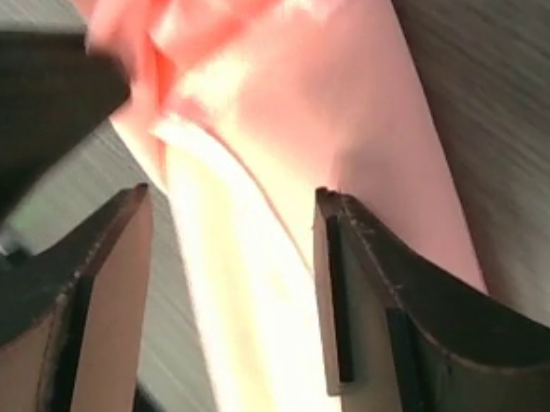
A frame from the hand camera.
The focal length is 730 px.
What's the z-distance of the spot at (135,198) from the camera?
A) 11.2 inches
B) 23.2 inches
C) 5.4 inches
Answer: C) 5.4 inches
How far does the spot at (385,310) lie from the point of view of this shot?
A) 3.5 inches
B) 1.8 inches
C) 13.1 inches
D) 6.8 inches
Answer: A) 3.5 inches
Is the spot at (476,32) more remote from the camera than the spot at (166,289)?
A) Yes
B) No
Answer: B) No
